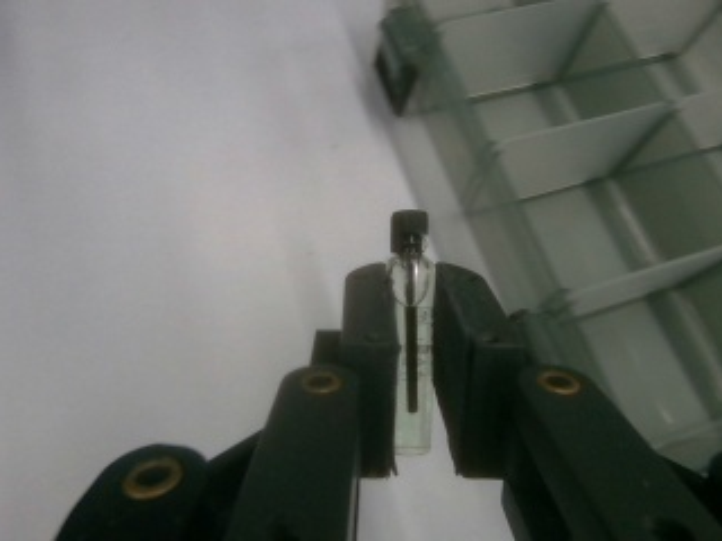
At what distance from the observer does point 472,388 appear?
0.07m

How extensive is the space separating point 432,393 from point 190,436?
0.09m

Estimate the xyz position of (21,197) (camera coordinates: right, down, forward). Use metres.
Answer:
(-0.121, -0.026, 0.174)

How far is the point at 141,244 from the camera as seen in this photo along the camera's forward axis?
170 millimetres

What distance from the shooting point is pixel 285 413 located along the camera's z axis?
6.2 centimetres

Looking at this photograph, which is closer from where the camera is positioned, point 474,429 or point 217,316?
point 474,429

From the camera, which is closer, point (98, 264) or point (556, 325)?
point (556, 325)

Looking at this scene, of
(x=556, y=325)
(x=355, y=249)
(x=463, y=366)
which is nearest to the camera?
(x=463, y=366)

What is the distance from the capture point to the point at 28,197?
174mm

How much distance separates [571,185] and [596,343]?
6.0cm

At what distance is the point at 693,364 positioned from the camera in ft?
0.54

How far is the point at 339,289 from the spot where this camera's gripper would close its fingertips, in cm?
5.9

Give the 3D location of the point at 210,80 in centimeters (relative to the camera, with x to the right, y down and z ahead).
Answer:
(-6.0, -7.7, 19.7)

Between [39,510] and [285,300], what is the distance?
0.303 ft

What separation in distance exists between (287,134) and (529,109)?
99mm

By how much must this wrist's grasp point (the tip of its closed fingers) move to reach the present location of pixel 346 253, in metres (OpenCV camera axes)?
(-0.015, -0.012, 0.061)

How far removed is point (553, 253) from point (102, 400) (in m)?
0.16

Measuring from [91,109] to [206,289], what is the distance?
0.09 metres

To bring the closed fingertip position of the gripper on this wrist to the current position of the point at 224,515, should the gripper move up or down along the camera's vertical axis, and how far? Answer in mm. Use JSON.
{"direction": "down", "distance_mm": 23}

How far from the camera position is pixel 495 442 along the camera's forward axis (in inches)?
2.95

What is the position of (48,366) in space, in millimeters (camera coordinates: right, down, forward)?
(-98, 30, 154)

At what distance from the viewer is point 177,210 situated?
176 millimetres

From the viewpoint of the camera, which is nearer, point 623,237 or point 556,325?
point 556,325

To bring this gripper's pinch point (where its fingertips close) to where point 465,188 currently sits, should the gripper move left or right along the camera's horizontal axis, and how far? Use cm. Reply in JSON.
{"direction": "right", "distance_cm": 2.6}

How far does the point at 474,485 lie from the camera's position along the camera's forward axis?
149 millimetres

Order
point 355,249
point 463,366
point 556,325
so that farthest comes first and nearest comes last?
point 355,249, point 556,325, point 463,366

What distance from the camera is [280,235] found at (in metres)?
0.17
